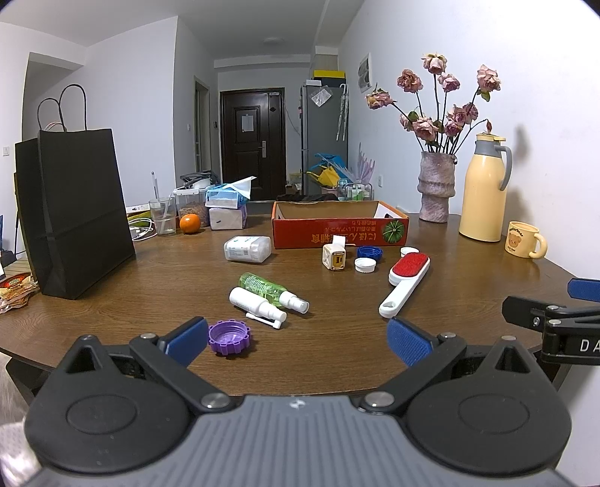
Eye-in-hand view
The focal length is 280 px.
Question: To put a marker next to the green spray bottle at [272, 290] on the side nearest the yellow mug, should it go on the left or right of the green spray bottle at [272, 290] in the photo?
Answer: Right

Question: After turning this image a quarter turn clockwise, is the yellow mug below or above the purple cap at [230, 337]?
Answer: Below

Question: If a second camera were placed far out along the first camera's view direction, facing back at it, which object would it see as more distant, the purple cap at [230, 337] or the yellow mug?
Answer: The purple cap

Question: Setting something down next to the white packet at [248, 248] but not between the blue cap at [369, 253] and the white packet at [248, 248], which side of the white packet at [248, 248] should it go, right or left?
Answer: Left

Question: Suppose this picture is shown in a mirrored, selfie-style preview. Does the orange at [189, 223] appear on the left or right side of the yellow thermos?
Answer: Right

